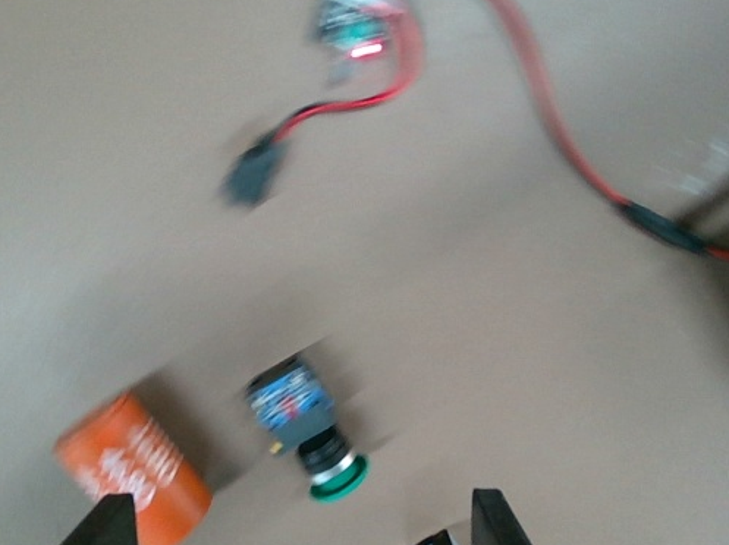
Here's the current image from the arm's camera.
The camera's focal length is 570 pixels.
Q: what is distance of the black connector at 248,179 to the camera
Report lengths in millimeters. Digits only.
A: 294
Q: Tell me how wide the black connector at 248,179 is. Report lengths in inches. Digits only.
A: 0.7
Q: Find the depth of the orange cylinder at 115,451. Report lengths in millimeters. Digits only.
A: 289
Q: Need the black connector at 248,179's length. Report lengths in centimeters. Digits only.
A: 4.2
